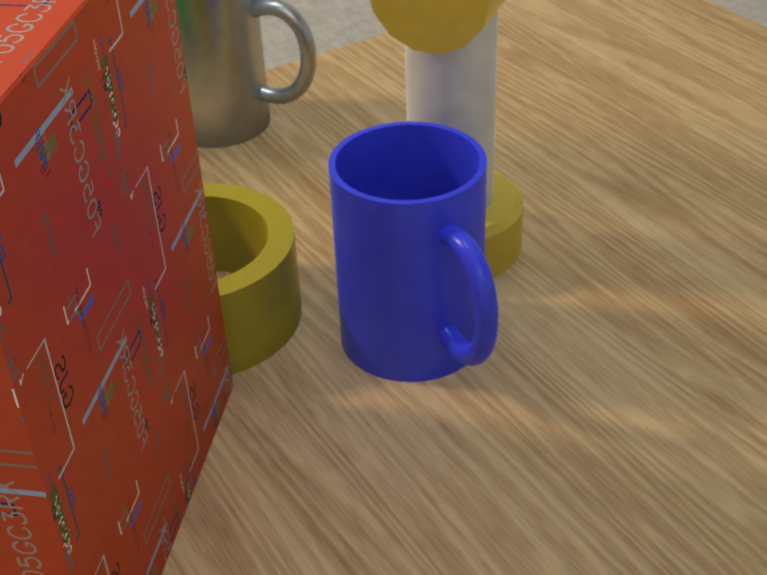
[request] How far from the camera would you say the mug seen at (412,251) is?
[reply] Around 50.8 cm.
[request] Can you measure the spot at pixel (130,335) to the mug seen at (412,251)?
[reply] Looks like 14.3 cm.
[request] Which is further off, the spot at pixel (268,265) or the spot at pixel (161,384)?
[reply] The spot at pixel (268,265) is the more distant one.
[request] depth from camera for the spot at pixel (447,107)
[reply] Somewhere near 56.1 cm.
